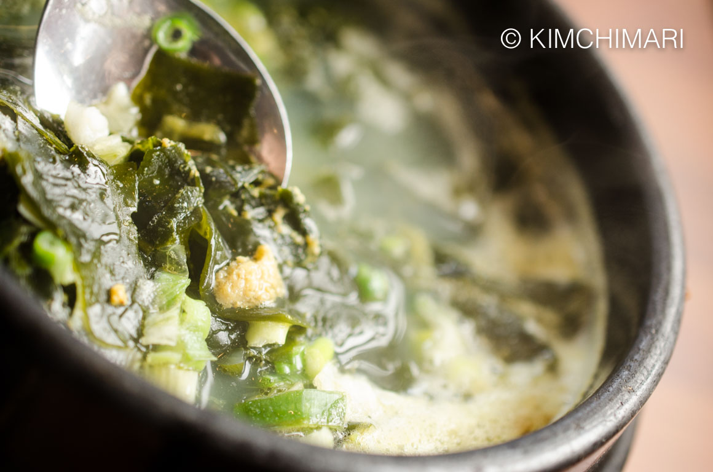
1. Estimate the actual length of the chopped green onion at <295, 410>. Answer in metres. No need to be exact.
0.02 metres
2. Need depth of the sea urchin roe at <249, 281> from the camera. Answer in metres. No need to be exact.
0.14 metres
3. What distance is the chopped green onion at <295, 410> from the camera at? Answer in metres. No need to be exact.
0.13 metres
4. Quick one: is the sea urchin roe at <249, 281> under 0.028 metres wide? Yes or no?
yes
